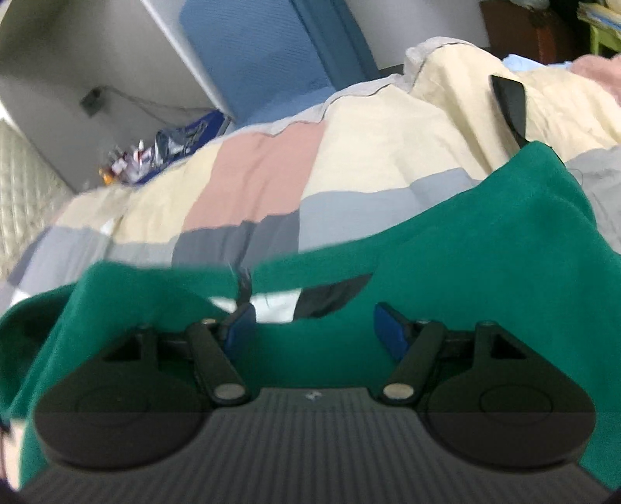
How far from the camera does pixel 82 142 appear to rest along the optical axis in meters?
0.799

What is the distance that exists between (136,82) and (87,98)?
230 mm

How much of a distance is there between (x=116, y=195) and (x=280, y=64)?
2.423 ft

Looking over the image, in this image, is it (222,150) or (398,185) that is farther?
(222,150)

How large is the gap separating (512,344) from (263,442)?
0.074 meters

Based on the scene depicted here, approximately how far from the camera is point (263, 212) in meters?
0.314

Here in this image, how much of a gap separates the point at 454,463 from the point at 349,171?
10.34 inches

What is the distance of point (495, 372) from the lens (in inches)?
2.19

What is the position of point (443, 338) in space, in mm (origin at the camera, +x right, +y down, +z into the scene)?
(41, 30, 82)

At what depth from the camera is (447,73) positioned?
0.766 feet

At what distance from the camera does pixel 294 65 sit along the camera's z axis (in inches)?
35.65

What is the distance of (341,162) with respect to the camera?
0.939ft

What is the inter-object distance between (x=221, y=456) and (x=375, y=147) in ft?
0.939

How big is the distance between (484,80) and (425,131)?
0.082m

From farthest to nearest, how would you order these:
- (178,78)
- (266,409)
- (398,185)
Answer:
(178,78) > (398,185) > (266,409)

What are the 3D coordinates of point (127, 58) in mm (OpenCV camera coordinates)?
(-727, -716, 775)

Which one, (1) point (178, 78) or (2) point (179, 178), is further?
(1) point (178, 78)

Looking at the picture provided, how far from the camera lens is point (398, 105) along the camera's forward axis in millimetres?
298

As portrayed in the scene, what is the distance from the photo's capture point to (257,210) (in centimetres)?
32.2

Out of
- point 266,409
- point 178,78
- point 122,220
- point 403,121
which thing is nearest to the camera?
point 266,409

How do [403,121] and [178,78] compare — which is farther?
[178,78]

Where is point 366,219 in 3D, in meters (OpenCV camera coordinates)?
(0.041, -0.019, 0.229)

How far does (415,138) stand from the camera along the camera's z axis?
0.836 ft
